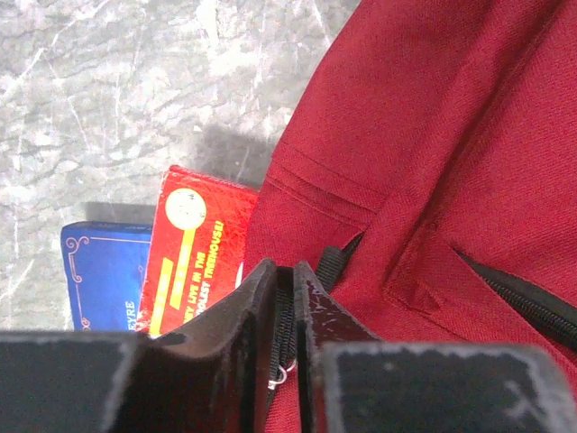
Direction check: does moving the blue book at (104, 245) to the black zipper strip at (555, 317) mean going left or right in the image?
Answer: right
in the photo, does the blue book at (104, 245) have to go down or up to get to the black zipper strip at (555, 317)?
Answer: down
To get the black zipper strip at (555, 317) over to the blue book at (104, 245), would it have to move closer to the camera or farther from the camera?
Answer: farther
